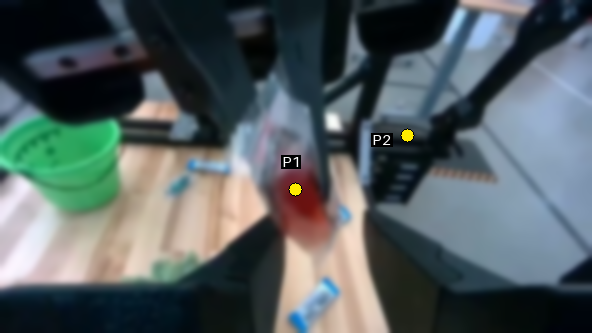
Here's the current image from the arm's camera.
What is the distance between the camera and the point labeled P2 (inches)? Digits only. 32.8
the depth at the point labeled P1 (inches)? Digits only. 3.1
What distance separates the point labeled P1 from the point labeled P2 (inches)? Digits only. 32.2
